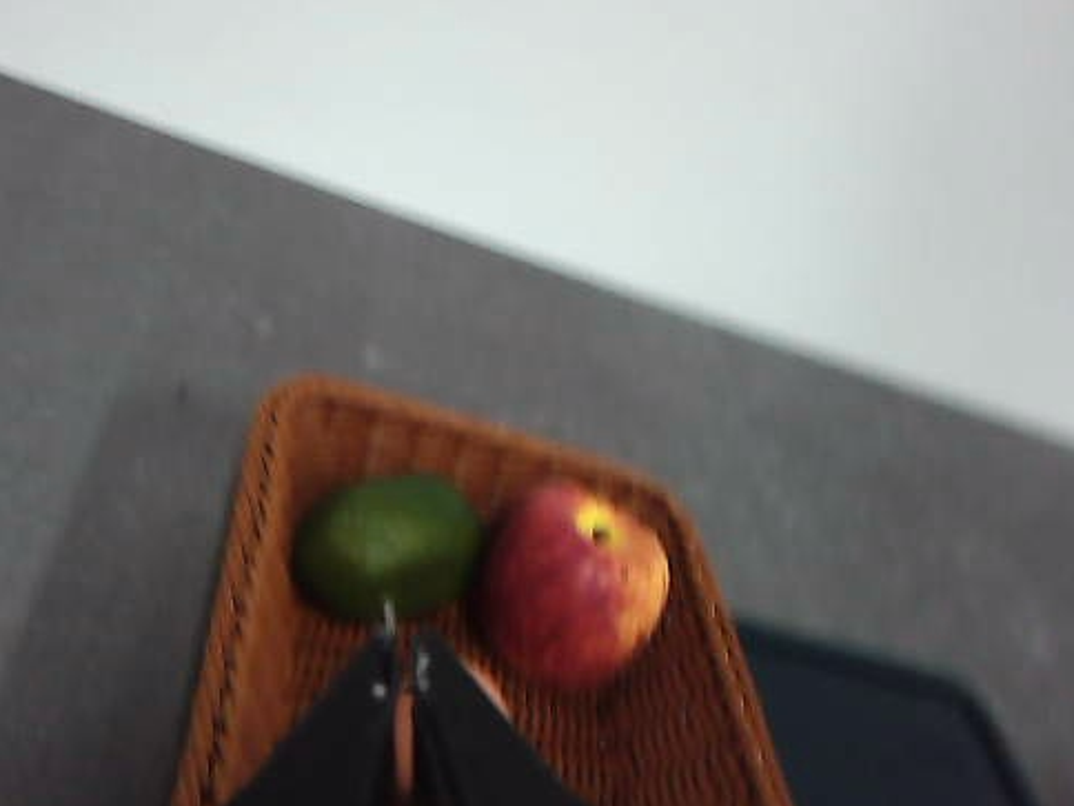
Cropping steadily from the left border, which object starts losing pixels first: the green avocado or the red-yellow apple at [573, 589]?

the green avocado

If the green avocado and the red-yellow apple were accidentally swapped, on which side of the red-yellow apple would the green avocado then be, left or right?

right

